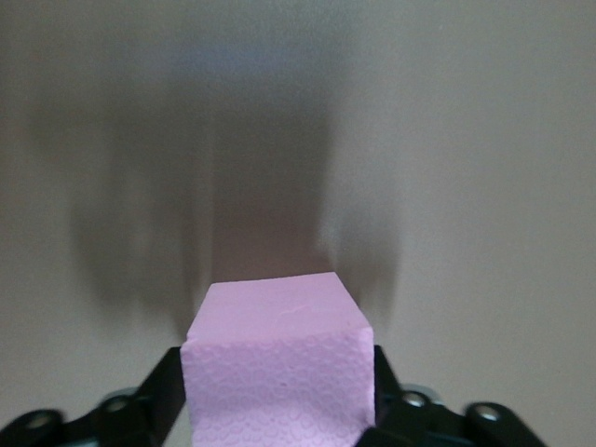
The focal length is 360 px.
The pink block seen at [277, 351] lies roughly 0.063 m from the fingertips.
